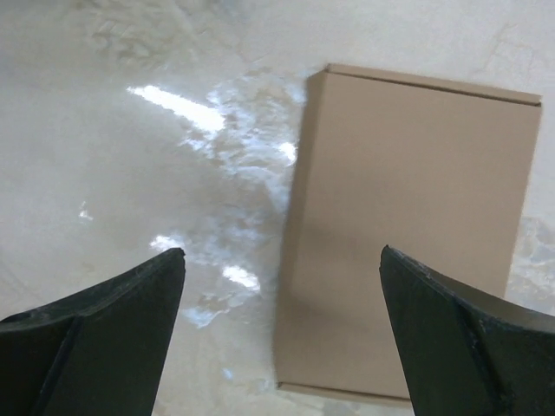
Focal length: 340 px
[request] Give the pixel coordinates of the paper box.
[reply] column 408, row 234
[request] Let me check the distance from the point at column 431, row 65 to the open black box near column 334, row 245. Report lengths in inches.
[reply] No open black box in view.
